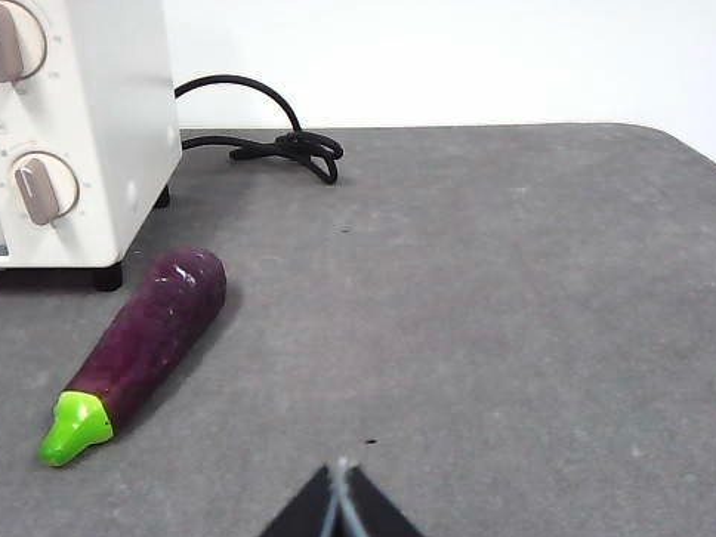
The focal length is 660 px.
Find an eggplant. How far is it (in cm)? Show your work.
Location: (141, 349)
Opposite edges: (101, 337), (162, 383)
Size in pixels = √((162 - 101)² + (383 - 337)²) = 76 px
Actual size ≈ 3.7 cm
Depth = focal length × actual size / size in pixels = 660 × 3.7 / 76 = 32.1 cm
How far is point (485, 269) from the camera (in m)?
0.467
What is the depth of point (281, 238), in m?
0.508
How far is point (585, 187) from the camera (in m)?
0.604
